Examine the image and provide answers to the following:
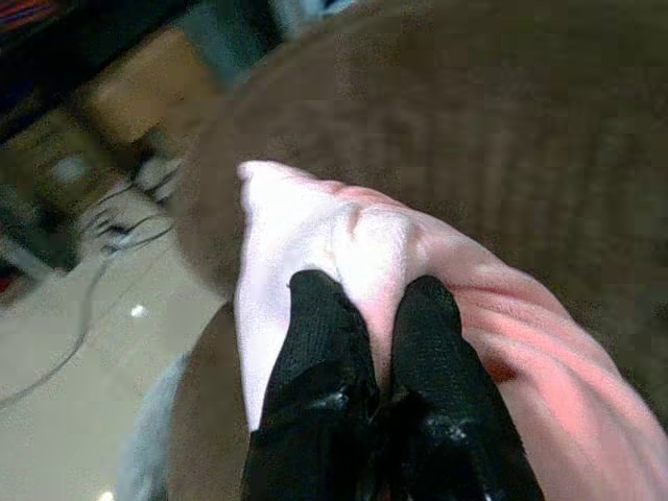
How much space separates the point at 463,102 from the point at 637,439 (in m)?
0.36

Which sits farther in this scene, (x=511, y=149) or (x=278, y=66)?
(x=278, y=66)

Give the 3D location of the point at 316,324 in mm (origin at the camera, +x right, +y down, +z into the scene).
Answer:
(-3, 12, 69)

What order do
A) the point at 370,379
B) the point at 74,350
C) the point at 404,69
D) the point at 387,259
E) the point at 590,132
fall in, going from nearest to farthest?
the point at 370,379 → the point at 387,259 → the point at 590,132 → the point at 404,69 → the point at 74,350

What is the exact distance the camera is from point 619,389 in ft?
0.34

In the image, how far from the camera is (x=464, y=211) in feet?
1.47

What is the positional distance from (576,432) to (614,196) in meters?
0.32

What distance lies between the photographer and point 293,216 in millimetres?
155

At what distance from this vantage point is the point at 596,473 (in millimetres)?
85

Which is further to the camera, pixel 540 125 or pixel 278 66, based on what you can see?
pixel 278 66

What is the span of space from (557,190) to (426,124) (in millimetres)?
143

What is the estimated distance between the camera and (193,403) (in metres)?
0.58

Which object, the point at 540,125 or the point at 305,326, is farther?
the point at 540,125

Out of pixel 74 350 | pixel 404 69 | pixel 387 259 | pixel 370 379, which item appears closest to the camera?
pixel 370 379

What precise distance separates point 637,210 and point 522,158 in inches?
3.94

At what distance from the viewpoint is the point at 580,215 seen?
36.5cm

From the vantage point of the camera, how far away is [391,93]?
0.45 meters

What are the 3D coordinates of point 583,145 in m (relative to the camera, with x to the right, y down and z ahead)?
(0.204, -0.084, 0.344)

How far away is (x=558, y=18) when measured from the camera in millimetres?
341

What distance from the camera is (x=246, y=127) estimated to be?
1.677ft

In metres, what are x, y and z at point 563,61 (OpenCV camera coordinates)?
(0.185, -0.152, 0.341)

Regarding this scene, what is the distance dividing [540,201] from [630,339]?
145 millimetres

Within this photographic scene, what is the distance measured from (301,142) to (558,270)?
311 mm
